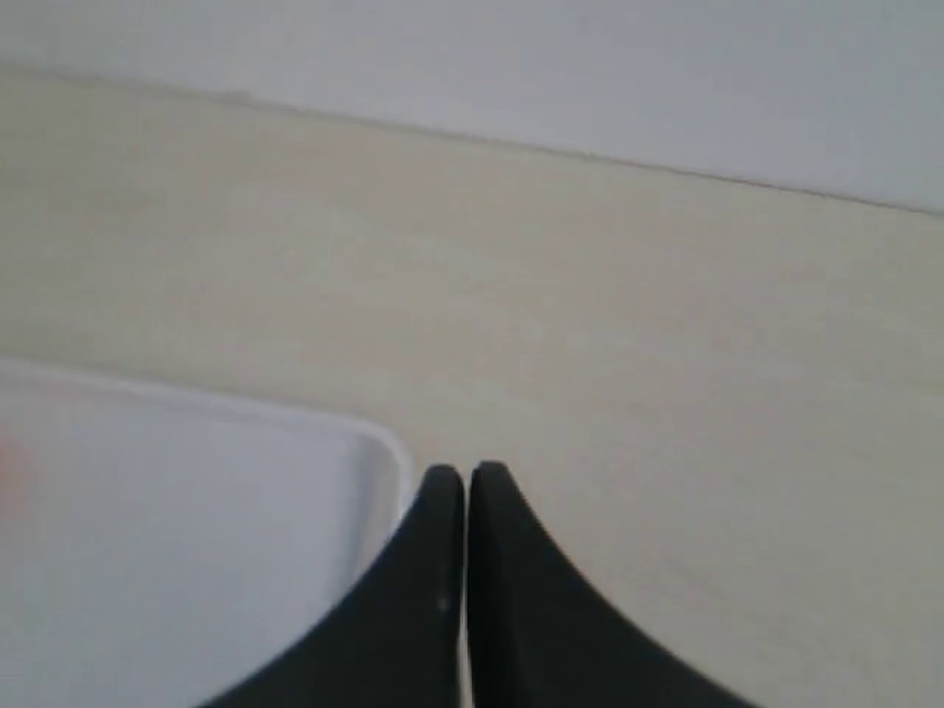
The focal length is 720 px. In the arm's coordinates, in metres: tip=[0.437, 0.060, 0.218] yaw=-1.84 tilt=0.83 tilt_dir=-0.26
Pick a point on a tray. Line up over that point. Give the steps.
Tray: at (177, 531)
Spot straight below the gripper: (456, 629)
Offset right in the picture ≈ -0.129 m
Offset up in the picture ≈ 0.040 m
Picture right, in the arm's axes = (cos(yaw), sin(yaw)) = (cos(-1.84), sin(-1.84)) = (-0.266, -0.964)
Picture up, in the arm's axes = (-sin(yaw), cos(yaw)) = (0.964, -0.266)
Move = offset right × picture right + offset up × picture up = -0.129 × (-0.266, -0.964) + 0.040 × (0.964, -0.266) = (0.073, 0.114) m
Goal = tip + move = (0.437, 0.060) + (0.073, 0.114) = (0.510, 0.174) m
Distance to move = √(0.073² + 0.114²) = 0.135 m
Lined up already (within 0.02 m)? 0.135 ≥ 0.02, so no
